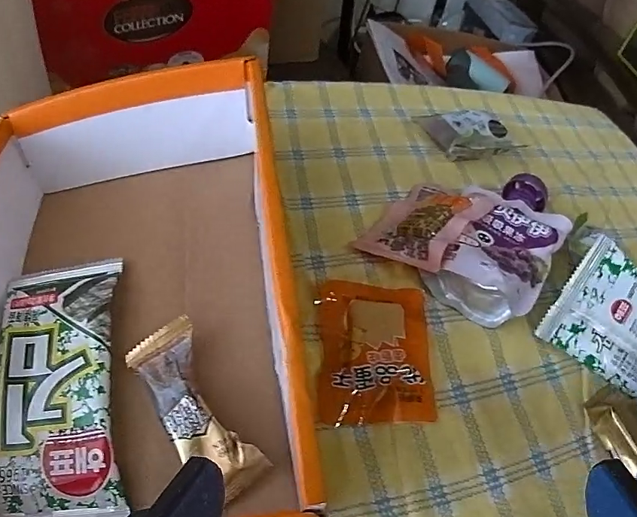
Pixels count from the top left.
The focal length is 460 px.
Q1. distance camera the gold candy seen at (191, 405)
(Unit: centimeters)
A1. approx. 18.7 centimetres

Q2. dist the yellow checked table seen at (485, 451) to the purple pouch seen at (500, 247) in centimeters?
A2. approx. 11.9 centimetres

Q3. What's nearer the camera in this picture, the small grey packet seen at (470, 131) or the purple pouch seen at (500, 247)?
A3. the purple pouch

Q4. Depth order question: does the yellow checked table seen at (485, 451) come after the pink packet seen at (417, 225) going away from the camera? Yes or no?
A4. no

Q5. What is the direct line distance between the small grey packet seen at (470, 131) and the green-white packet seen at (56, 390) in centimeters?
A5. approx. 31.1 centimetres

Q6. Compute the norm of the vector from the pink packet seen at (417, 225) to the gold candy seen at (191, 405). (Unit: centimeters)
A6. approx. 15.5 centimetres

